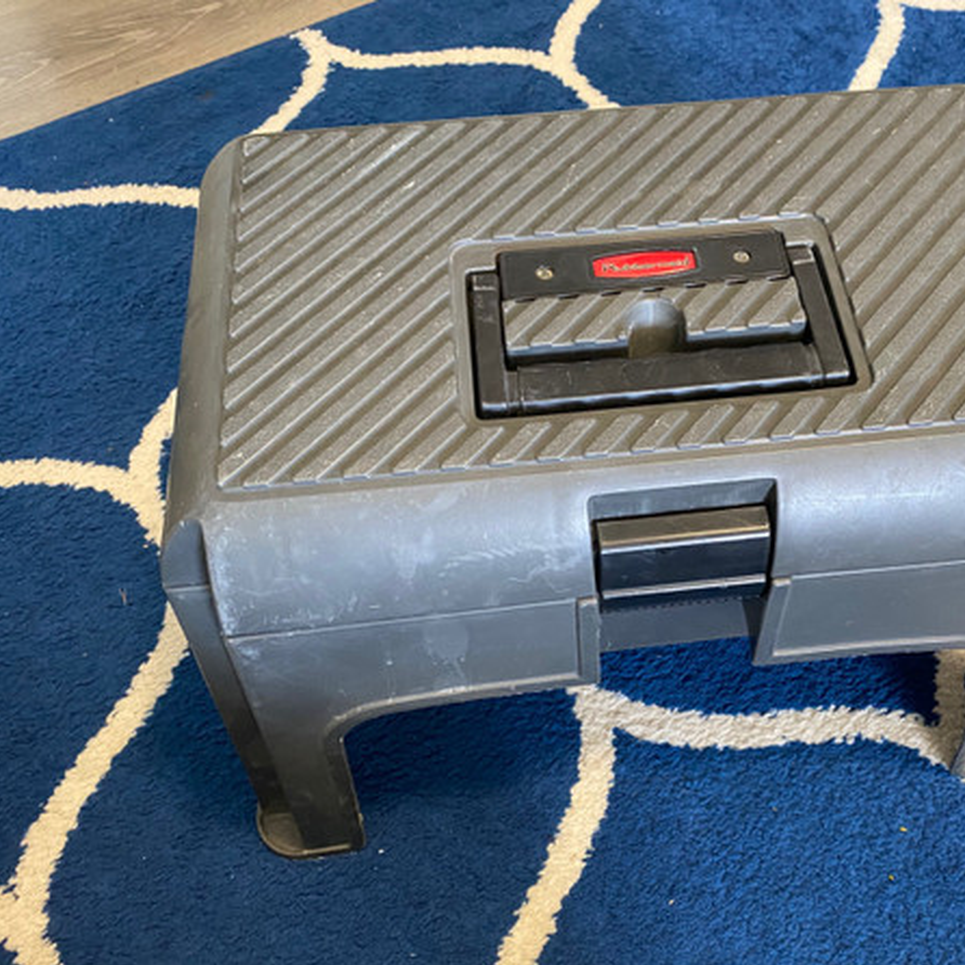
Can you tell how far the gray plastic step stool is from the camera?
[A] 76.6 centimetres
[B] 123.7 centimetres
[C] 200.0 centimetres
[A]
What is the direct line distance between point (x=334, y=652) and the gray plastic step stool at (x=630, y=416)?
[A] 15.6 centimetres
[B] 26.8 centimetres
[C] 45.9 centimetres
[A]
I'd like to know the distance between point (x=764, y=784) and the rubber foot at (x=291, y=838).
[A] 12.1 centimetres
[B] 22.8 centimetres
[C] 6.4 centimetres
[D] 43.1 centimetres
[B]
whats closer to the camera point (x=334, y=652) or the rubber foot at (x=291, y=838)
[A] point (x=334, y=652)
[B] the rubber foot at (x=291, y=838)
[A]
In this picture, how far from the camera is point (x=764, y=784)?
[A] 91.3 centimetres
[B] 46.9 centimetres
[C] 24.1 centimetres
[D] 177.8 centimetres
[A]
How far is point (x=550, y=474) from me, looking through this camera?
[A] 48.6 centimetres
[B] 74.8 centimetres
[B]
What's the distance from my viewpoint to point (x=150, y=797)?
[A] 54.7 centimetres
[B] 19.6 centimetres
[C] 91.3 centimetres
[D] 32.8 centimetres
[C]
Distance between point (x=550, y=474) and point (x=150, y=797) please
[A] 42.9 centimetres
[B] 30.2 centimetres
[B]
